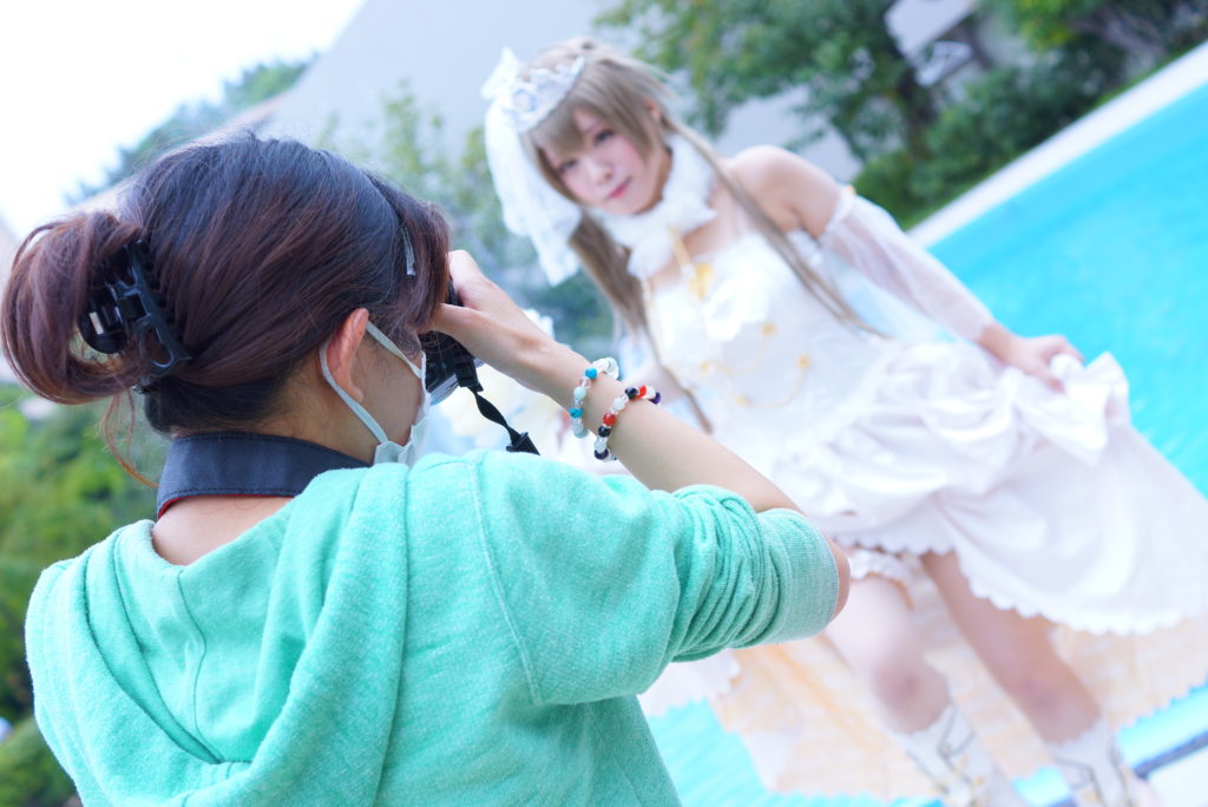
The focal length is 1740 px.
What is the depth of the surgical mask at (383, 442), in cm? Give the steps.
Edges: (327, 344), (398, 463)
True size ≈ 9.3 cm
Apparent size = sqrt((398 - 327)^2 + (463 - 344)^2) = 139 px
Distance from the camera = focal length * true size / apparent size = 1740 * 9.3 / 139 = 116.4 cm
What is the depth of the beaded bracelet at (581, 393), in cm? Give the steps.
Edges: (614, 358), (572, 433)
True size ≈ 6.0 cm
Apparent size = sqrt((614 - 572)^2 + (433 - 358)^2) = 86 px
Distance from the camera = focal length * true size / apparent size = 1740 * 6.0 / 86 = 121.4 cm
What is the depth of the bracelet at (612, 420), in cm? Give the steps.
Edges: (650, 385), (593, 455)
True size ≈ 6.2 cm
Apparent size = sqrt((650 - 593)^2 + (455 - 385)^2) = 90 px
Distance from the camera = focal length * true size / apparent size = 1740 * 6.2 / 90 = 119.9 cm
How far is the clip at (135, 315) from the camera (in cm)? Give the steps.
Edges: (115, 257), (162, 379)
True size ≈ 8.3 cm
Apparent size = sqrt((162 - 115)^2 + (379 - 257)^2) = 131 px
Distance from the camera = focal length * true size / apparent size = 1740 * 8.3 / 131 = 110.2 cm
